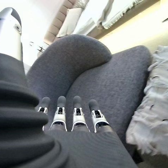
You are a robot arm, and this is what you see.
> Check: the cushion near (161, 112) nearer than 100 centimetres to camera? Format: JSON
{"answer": true}
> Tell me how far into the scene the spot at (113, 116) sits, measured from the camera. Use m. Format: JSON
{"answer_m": 0.492}
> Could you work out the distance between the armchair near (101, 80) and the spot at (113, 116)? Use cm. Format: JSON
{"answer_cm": 22.1}
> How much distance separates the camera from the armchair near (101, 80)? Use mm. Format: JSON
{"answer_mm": 649}
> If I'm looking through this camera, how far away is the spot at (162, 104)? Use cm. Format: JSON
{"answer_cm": 43.7}
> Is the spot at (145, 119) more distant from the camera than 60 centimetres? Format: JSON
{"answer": false}
